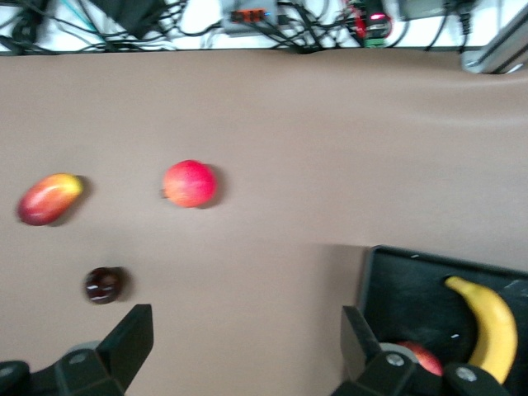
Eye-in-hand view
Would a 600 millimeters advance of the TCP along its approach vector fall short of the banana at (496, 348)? no
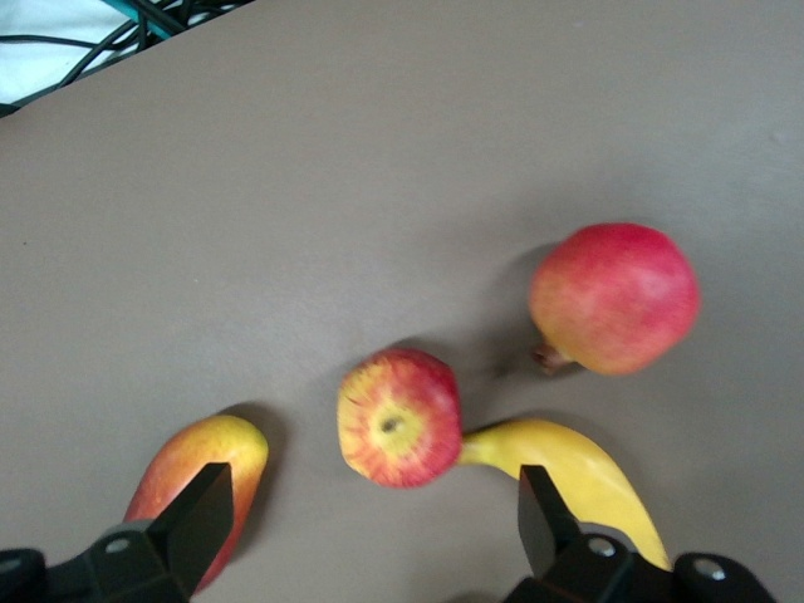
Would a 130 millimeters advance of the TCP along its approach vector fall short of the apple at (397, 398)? no
